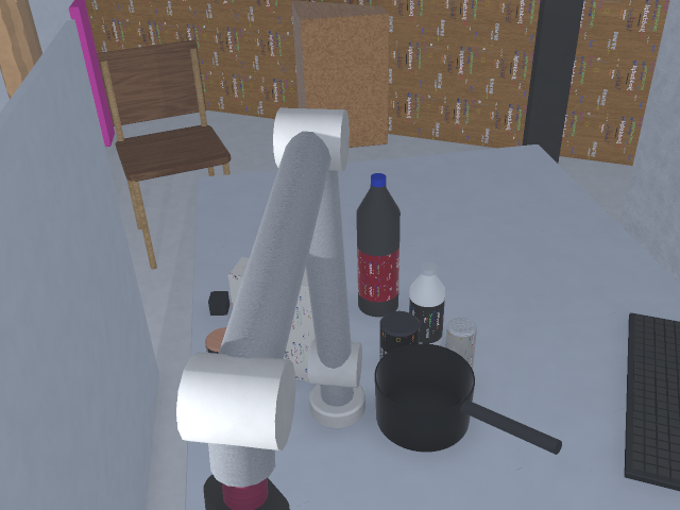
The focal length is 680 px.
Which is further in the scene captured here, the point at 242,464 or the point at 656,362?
the point at 656,362

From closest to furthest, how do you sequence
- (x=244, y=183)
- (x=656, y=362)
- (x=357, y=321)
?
(x=656, y=362) → (x=357, y=321) → (x=244, y=183)

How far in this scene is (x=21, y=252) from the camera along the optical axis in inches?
45.91

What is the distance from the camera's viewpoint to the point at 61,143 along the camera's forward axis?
1491 mm

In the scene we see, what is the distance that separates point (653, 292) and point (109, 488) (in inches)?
51.62

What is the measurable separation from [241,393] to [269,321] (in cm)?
8.5

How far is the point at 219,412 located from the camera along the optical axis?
0.54m

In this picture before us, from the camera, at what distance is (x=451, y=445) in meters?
1.14

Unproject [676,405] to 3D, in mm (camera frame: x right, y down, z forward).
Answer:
(588, 263, 1180)

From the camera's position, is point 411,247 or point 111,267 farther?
point 111,267

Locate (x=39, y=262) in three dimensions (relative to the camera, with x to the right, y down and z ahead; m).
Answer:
(-0.558, 0.015, 1.255)

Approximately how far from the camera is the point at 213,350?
1187 mm

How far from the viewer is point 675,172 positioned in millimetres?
2411

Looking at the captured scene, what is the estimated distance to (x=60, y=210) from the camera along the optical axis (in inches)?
56.05

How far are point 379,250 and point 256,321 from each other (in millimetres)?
763

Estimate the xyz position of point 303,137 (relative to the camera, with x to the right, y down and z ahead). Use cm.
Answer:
(-4.4, -13.9, 80.2)

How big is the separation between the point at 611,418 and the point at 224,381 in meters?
0.87

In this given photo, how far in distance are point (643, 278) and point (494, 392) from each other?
0.53m

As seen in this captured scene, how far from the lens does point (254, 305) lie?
61.8 cm

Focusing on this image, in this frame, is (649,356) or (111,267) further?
(111,267)

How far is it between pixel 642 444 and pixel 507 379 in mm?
254

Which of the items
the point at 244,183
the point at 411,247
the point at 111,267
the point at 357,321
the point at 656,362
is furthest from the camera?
the point at 244,183

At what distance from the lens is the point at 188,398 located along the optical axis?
548mm
